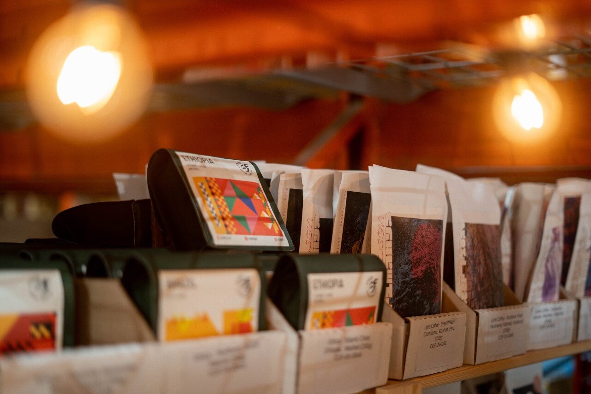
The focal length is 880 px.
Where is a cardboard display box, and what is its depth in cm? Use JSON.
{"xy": [492, 328], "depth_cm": 119.2}
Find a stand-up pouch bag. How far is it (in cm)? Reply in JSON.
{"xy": [409, 238], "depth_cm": 113.9}
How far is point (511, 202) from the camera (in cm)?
141.3
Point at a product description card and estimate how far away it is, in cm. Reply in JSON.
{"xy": [232, 202], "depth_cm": 104.8}
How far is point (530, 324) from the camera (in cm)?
129.1
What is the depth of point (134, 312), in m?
0.84
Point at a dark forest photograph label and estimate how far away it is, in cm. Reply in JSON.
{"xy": [415, 266], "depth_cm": 113.5}
